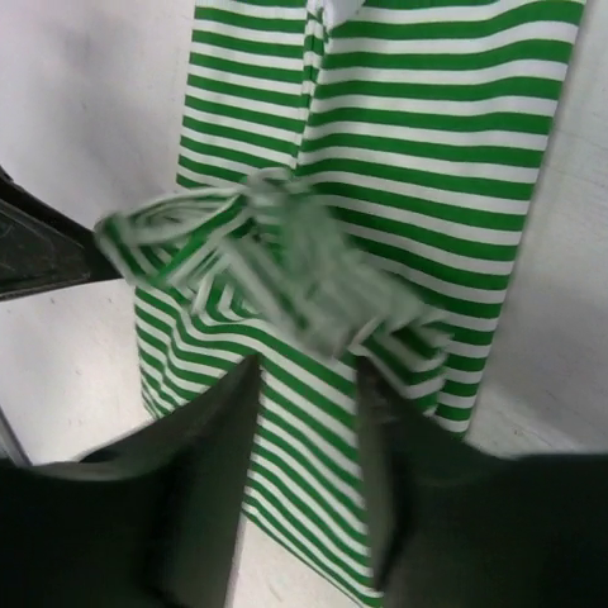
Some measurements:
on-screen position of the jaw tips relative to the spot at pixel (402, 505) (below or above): above
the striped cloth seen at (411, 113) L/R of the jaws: right
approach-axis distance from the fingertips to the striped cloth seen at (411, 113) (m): 0.085
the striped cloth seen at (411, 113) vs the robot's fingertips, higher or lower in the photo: higher
